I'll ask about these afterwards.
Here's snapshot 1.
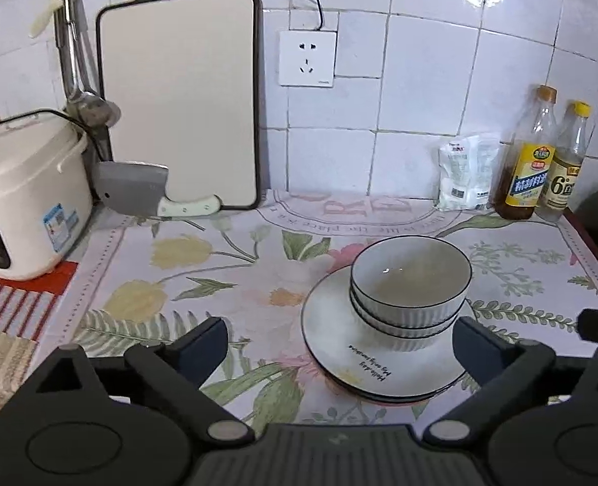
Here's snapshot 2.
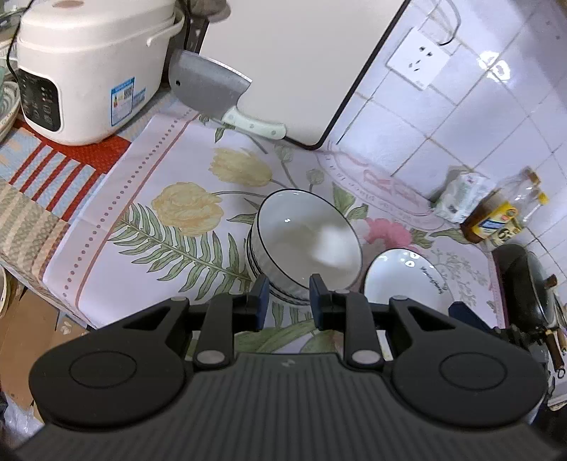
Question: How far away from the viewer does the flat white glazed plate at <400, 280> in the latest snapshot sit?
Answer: Estimated at 0.376 m.

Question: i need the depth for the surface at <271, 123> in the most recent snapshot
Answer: I'd estimate 0.444 m.

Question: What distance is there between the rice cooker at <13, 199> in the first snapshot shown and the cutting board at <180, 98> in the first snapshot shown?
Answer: roughly 0.304 m

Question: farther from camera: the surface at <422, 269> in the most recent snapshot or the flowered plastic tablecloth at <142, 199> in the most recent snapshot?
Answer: The more distant is the surface at <422, 269> in the most recent snapshot.

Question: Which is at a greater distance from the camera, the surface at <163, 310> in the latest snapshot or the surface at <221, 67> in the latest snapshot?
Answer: The surface at <221, 67> in the latest snapshot, by depth.

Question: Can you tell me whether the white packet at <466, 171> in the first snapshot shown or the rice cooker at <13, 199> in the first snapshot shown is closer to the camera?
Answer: It looks like the rice cooker is nearer.

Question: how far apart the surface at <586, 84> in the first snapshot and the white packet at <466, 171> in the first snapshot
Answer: Somewhere around 0.314 m.

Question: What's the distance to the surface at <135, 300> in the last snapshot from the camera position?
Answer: 0.247 m.

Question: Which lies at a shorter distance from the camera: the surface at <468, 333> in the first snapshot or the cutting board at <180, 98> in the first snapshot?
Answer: The surface at <468, 333> in the first snapshot is in front.

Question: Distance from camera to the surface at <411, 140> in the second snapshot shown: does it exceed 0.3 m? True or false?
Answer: True.

